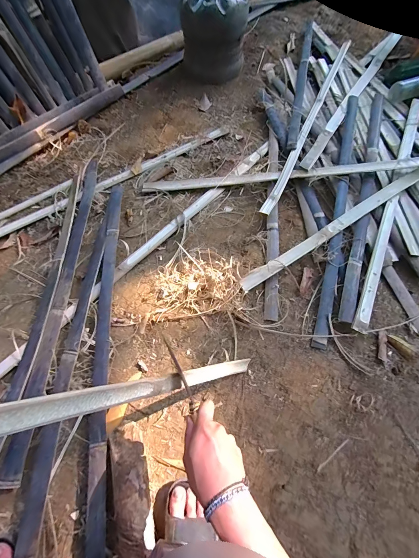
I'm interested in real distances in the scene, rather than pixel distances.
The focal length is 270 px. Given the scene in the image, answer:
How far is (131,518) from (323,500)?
1.155 ft

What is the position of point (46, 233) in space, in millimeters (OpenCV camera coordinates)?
(-493, -139, 820)

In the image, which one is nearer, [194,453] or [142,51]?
[194,453]

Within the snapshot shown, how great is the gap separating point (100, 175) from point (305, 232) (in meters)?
0.686

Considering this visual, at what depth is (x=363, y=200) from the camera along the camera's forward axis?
2.563 ft

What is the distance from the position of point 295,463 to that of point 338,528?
4.68 inches

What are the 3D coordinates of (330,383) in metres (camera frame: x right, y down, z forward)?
(0.268, 0.232, 0.602)

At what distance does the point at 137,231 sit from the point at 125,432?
20.58 inches

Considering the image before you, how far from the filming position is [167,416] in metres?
0.578

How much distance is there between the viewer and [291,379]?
1.983 feet

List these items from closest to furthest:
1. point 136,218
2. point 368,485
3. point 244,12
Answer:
point 368,485, point 136,218, point 244,12

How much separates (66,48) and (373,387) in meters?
1.404

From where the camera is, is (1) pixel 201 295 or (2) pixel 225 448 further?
(1) pixel 201 295

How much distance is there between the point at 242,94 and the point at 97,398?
117.4 centimetres

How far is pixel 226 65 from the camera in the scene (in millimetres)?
1045

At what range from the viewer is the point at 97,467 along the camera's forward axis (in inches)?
20.27

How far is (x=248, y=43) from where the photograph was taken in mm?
1242

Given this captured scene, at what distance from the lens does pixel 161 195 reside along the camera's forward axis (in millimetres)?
848

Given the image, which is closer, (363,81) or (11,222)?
(11,222)

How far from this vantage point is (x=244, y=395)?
0.589 meters

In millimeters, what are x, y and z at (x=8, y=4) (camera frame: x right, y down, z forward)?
(-613, -838, 827)

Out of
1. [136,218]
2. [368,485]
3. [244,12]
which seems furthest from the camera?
[244,12]

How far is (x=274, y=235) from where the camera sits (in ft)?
2.508
